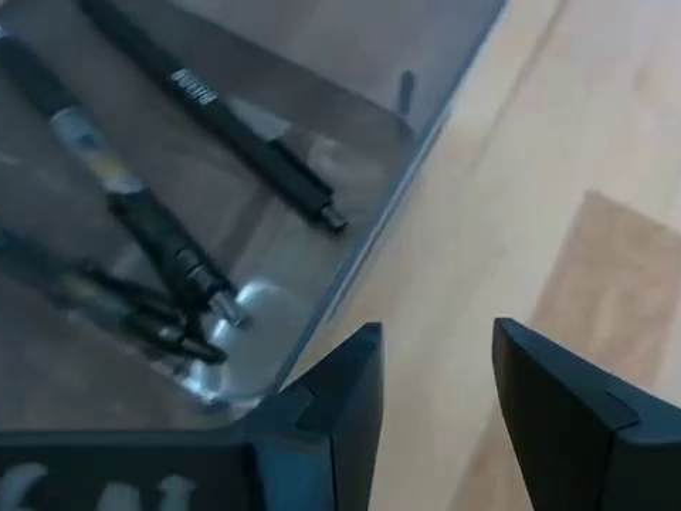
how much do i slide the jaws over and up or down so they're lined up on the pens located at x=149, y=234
Jog 9.0 centimeters to the left and 1.2 centimeters up.
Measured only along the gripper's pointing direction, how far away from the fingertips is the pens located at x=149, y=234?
Still 4.6 centimeters.
